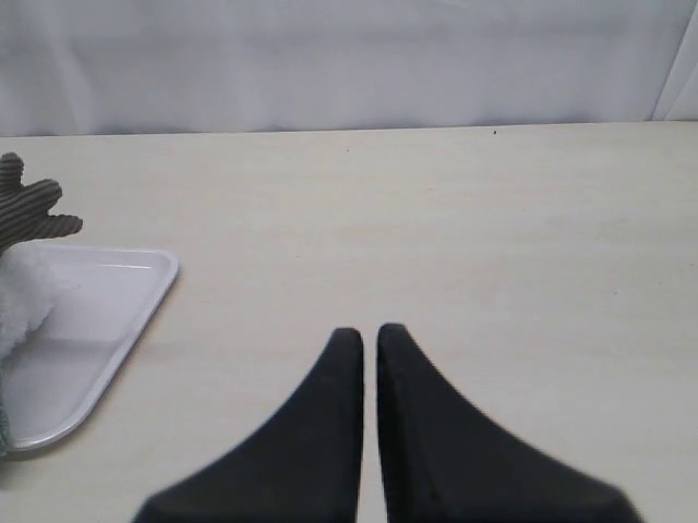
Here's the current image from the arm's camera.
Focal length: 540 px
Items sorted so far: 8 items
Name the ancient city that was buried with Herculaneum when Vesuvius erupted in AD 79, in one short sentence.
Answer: The city was Pompeii.
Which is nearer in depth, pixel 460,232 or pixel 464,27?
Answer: Between pixel 460,232 and pixel 464,27, the lens is nearest to pixel 460,232.
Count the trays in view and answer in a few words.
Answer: One tray.
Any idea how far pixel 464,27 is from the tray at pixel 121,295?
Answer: The distance of pixel 464,27 from the tray at pixel 121,295 is about 47.6 centimeters.
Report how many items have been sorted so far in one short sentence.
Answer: So far, 8 items have been sorted.
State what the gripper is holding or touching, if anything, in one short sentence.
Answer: The gripper isn't holding or touching anything.
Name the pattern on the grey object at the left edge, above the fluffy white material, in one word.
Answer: Striped
